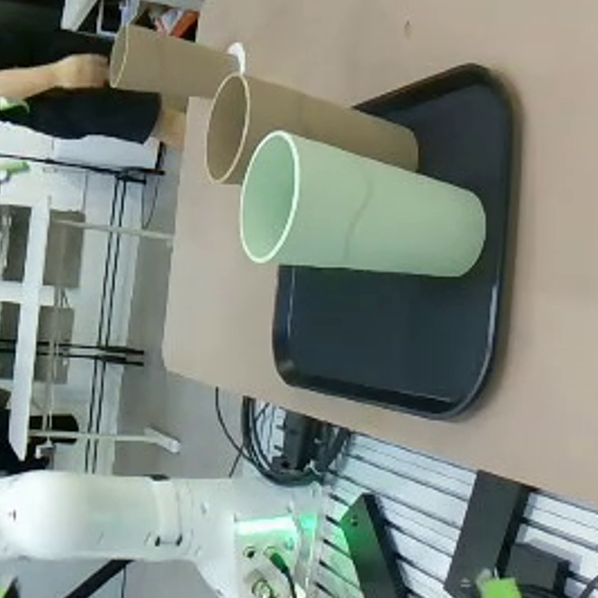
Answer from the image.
**Question:** length the mint cup at x=336, y=207 please
(Unit: meters) Reply in plain English.
**Answer:** Somewhere around 0.173 m.

